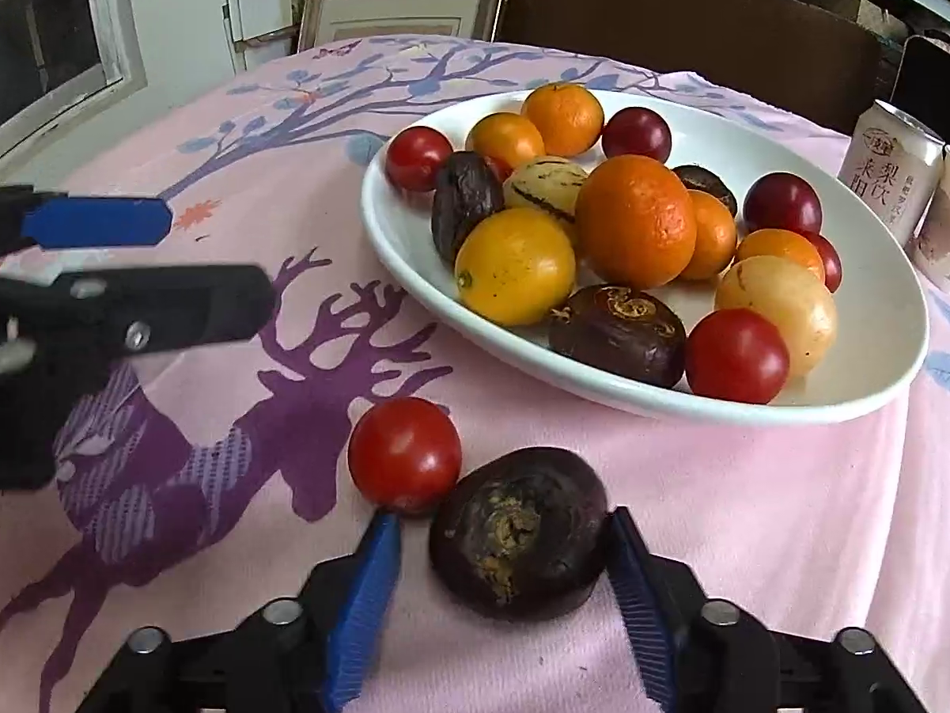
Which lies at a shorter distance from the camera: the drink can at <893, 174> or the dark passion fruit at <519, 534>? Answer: The dark passion fruit.
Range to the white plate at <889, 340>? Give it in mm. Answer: Approx. 146 mm.
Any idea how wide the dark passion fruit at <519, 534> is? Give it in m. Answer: Approx. 0.042 m.
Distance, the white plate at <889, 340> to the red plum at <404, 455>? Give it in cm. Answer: Approx. 18.2 cm.
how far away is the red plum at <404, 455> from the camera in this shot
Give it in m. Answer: Approx. 0.116 m.
